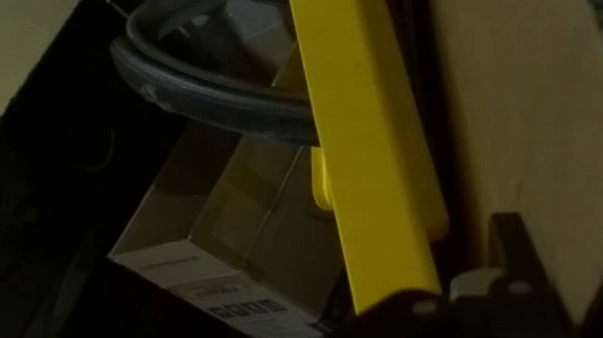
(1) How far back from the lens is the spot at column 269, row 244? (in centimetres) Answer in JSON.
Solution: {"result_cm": 158}
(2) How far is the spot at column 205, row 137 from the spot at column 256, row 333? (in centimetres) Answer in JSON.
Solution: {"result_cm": 54}
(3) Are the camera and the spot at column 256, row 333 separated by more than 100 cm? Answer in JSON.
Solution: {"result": true}
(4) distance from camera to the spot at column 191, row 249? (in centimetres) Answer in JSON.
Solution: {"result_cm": 148}
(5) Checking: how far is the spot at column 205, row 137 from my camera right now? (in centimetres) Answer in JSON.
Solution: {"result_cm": 182}
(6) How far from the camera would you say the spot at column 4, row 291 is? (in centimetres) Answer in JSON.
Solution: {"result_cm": 204}
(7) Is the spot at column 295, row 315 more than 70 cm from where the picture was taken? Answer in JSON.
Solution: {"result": true}
